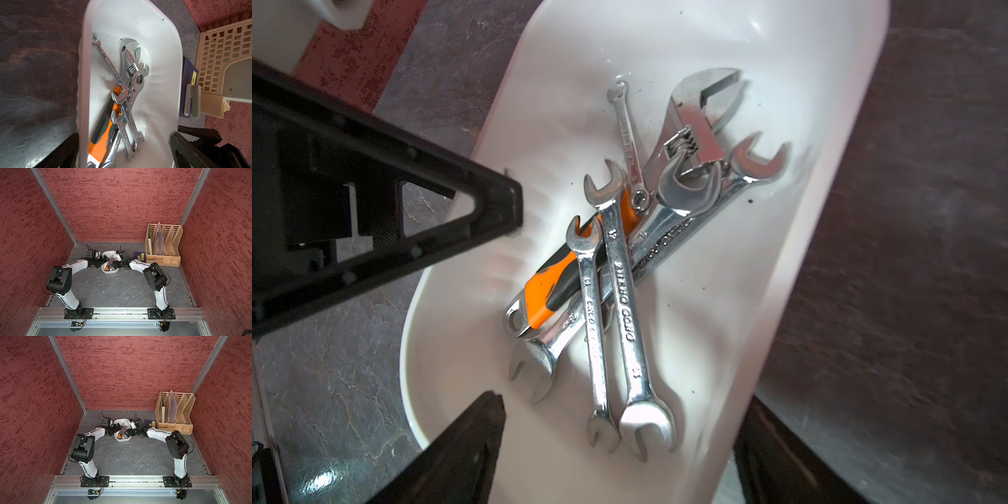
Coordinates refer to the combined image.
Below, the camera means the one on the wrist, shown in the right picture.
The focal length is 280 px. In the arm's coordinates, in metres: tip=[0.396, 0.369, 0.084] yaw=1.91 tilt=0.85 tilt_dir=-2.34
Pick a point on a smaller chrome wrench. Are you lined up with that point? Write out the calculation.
Smaller chrome wrench: pixel (593, 323)
Going straight down, the gripper lands at: (666, 383)
Gap right in the image: about -0.036 m
Gap up in the image: about 0.028 m
Image right, in the arm's axes = (cos(yaw), sin(yaw)) = (cos(1.91), sin(1.91)) = (-0.333, 0.943)
Image up, in the arm's axes = (-sin(yaw), cos(yaw)) = (-0.943, -0.333)
Move = gap right * image right + gap up * image up = -0.036 * (-0.333, 0.943) + 0.028 * (-0.943, -0.333) = (-0.014, -0.043) m
Goal = tip + move = (0.396, 0.369) + (-0.014, -0.043) = (0.382, 0.326) m
Length of the move = sqrt((-0.014)^2 + (-0.043)^2) = 0.045 m
Lined up (within 0.02 m)? 0.045 >= 0.02, so no
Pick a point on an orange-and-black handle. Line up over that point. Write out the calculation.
Orange-and-black handle: pixel (549, 284)
Going straight down, the gripper lands at: (666, 383)
Gap right in the image: about -0.066 m
Gap up in the image: about 0.051 m
Image right, in the arm's axes = (cos(yaw), sin(yaw)) = (cos(1.91), sin(1.91)) = (-0.333, 0.943)
Image up, in the arm's axes = (-sin(yaw), cos(yaw)) = (-0.943, -0.333)
Move = gap right * image right + gap up * image up = -0.066 * (-0.333, 0.943) + 0.051 * (-0.943, -0.333) = (-0.026, -0.079) m
Goal = tip + move = (0.396, 0.369) + (-0.026, -0.079) = (0.370, 0.290) m
Length of the move = sqrt((-0.026)^2 + (-0.079)^2) = 0.083 m
Lined up before moving (within 0.02 m)? 0.083 >= 0.02, so no
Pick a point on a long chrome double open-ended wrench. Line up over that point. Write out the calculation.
Long chrome double open-ended wrench: pixel (624, 305)
Going straight down, the gripper lands at: (666, 383)
Gap right in the image: about -0.017 m
Gap up in the image: about 0.037 m
Image right, in the arm's axes = (cos(yaw), sin(yaw)) = (cos(1.91), sin(1.91)) = (-0.333, 0.943)
Image up, in the arm's axes = (-sin(yaw), cos(yaw)) = (-0.943, -0.333)
Move = gap right * image right + gap up * image up = -0.017 * (-0.333, 0.943) + 0.037 * (-0.943, -0.333) = (-0.029, -0.028) m
Goal = tip + move = (0.396, 0.369) + (-0.029, -0.028) = (0.367, 0.341) m
Length of the move = sqrt((-0.029)^2 + (-0.028)^2) = 0.040 m
Lined up before moving (within 0.02 m)? 0.040 >= 0.02, so no
